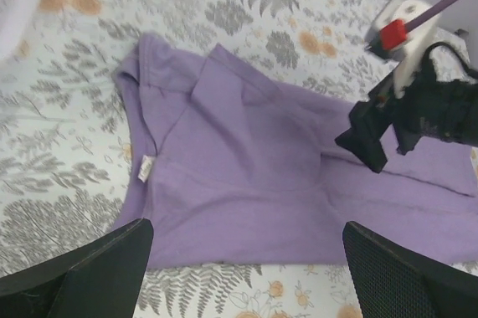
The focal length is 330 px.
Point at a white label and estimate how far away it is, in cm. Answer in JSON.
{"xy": [147, 162], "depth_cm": 33.5}
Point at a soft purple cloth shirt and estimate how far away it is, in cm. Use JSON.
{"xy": [251, 185], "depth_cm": 39.5}
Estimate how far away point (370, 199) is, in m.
0.486
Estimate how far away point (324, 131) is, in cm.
46.9
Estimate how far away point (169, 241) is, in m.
0.330
